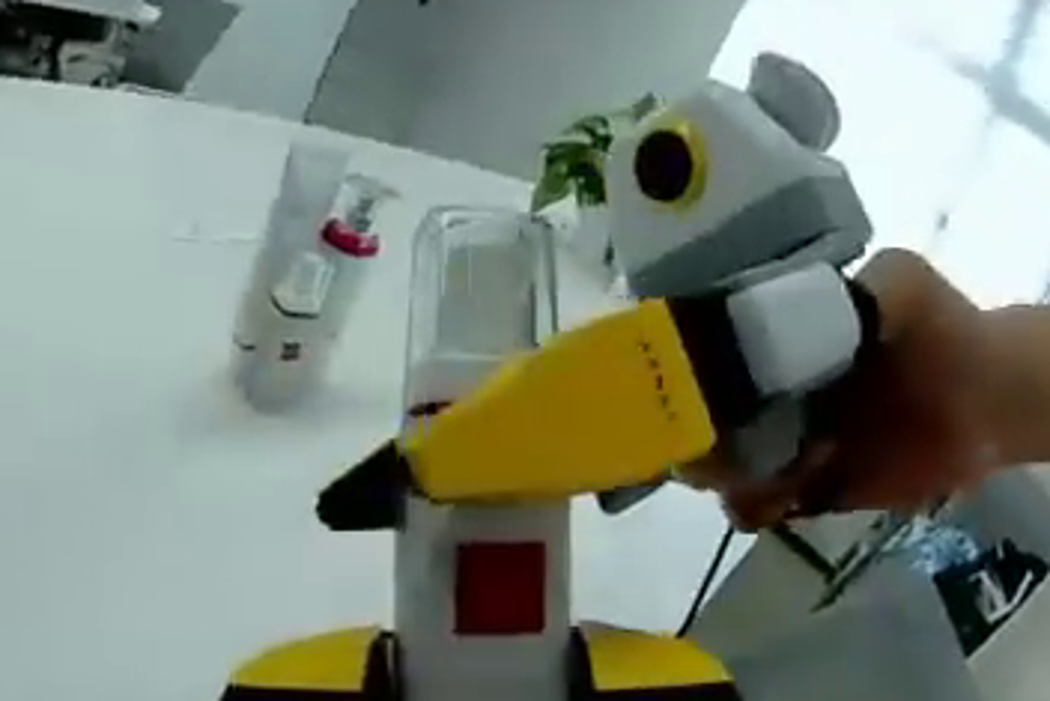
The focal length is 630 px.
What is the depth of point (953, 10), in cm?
177.9
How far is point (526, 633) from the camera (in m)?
0.097
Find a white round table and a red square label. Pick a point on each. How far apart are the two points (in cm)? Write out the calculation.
White round table: pixel (25, 347), depth ≈ 35.2 cm
Red square label: pixel (478, 613), depth ≈ 9.7 cm
Offset in the image plane ≈ 31.7 cm
Depth offset = 35.2 − 9.7 = 25.5 cm
Straight-line distance = √(offset in the image plane² + depth offset²) = √(31.7² + 25.5²) = 40.7 cm
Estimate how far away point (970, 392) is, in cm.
15.2
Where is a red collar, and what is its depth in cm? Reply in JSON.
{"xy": [350, 243], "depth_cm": 42.9}
